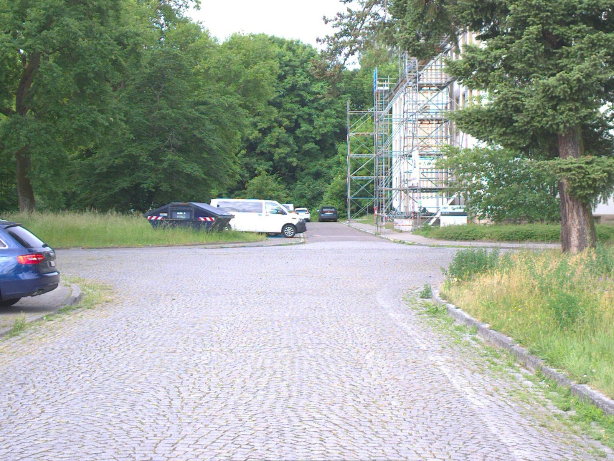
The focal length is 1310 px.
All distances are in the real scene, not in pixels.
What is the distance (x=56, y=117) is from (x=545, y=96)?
50853 millimetres

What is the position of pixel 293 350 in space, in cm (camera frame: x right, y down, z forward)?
(-15, 131, 1443)

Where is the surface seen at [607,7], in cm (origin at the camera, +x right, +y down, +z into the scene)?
(588, -434, 2573)

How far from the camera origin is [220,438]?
28.6 feet

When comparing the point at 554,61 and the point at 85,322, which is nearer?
the point at 85,322

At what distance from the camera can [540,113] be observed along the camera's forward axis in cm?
2641

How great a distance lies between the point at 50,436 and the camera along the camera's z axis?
28.6 ft

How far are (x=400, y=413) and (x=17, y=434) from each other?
3.02 meters

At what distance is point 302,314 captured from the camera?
19.7 m

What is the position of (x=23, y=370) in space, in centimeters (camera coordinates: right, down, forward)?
(-274, 134, 1271)

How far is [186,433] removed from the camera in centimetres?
885

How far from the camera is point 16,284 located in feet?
64.7

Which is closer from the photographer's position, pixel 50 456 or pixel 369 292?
pixel 50 456

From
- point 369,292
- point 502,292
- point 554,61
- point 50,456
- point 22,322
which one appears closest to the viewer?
point 50,456

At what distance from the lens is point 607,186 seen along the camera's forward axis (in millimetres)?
26348

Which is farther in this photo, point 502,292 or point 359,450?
point 502,292

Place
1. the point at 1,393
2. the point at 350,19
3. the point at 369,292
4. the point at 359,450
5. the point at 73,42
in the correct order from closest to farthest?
1. the point at 359,450
2. the point at 1,393
3. the point at 369,292
4. the point at 350,19
5. the point at 73,42

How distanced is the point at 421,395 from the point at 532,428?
1540 millimetres

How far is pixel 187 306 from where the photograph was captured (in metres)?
21.7

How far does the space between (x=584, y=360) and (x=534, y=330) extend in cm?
304

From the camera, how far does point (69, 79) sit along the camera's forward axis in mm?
66934

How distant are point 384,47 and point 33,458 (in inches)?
911

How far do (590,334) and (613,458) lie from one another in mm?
4546
